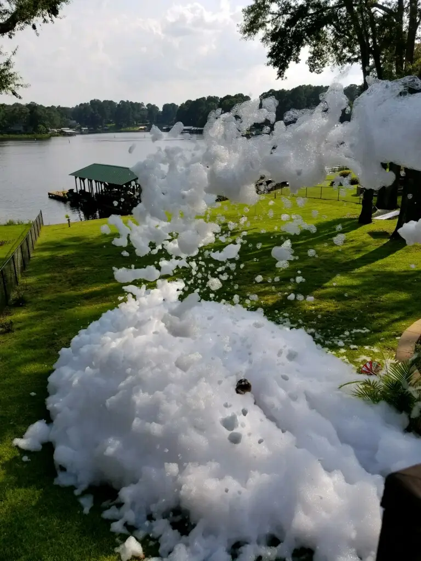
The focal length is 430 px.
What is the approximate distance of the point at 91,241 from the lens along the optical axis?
1888 cm

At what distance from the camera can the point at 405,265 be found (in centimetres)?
1383

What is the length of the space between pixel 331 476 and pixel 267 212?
18.7 meters

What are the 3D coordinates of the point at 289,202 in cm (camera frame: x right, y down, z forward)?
(134, -132, 738)

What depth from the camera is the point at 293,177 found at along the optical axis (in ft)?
19.8

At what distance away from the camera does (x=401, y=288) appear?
11.9 metres

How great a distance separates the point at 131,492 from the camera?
207 inches

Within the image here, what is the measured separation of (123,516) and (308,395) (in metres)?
3.13

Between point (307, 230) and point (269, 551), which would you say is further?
point (307, 230)

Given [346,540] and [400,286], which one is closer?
[346,540]

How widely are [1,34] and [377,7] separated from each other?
15895 mm

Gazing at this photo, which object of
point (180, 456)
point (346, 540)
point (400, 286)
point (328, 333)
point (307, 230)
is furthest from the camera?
point (307, 230)

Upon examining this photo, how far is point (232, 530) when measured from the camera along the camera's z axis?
482 centimetres

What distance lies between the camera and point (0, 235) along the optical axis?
2234cm

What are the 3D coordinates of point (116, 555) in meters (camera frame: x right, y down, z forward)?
(-1.01, 2.94, 4.62)

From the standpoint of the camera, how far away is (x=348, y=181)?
7.38 meters

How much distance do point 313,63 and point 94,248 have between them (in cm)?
1396

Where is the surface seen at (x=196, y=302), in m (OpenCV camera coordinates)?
(-0.23, 0.36, 7.16)

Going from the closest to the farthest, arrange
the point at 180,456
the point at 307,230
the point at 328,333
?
the point at 180,456
the point at 328,333
the point at 307,230

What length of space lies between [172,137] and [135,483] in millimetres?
4936

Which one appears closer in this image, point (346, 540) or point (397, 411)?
point (346, 540)

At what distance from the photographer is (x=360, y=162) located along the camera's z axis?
5656 mm

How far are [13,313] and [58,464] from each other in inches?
259
